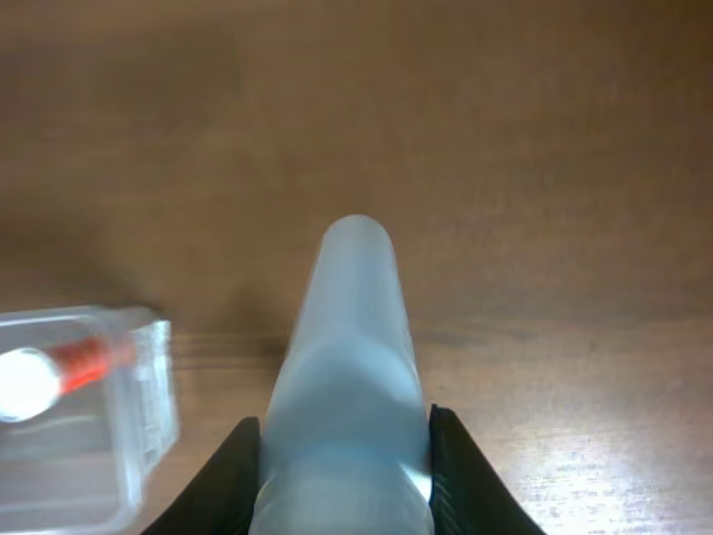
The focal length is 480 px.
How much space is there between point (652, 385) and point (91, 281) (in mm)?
426

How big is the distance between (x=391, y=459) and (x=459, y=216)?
0.967ft

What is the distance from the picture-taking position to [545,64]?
1.161 feet

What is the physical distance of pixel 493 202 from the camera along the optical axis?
357 mm

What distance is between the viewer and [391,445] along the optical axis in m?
0.08

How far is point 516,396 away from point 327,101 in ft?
0.84

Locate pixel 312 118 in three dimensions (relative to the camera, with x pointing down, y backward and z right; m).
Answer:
(-0.111, -0.355, -0.033)

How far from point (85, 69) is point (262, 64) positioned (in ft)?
0.45

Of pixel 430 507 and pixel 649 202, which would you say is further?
pixel 649 202

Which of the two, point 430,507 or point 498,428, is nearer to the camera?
point 430,507

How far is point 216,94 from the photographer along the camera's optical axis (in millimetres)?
355

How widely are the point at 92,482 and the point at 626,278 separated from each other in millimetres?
434

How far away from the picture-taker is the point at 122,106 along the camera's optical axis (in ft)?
1.17

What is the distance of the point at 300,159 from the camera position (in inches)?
14.03

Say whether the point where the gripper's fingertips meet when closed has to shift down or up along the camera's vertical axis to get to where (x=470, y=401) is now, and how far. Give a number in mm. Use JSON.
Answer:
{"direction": "down", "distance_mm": 65}

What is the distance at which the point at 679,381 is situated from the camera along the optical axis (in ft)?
1.19

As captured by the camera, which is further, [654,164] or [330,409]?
[654,164]

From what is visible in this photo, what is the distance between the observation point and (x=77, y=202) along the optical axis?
358 millimetres

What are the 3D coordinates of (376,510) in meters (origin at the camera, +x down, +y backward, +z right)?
(0.036, -0.071, 0.003)

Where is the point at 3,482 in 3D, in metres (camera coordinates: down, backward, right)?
(0.174, -0.367, -0.285)

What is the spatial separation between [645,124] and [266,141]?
0.894ft

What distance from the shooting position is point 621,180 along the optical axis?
357 mm

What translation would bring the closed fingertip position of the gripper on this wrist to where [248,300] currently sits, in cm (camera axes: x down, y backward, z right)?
(-0.9, -26.6, -7.5)

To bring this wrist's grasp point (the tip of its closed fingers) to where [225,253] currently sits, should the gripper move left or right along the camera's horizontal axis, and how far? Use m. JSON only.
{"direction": "left", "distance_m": 0.093}

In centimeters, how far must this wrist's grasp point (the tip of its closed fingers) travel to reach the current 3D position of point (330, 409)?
1.5
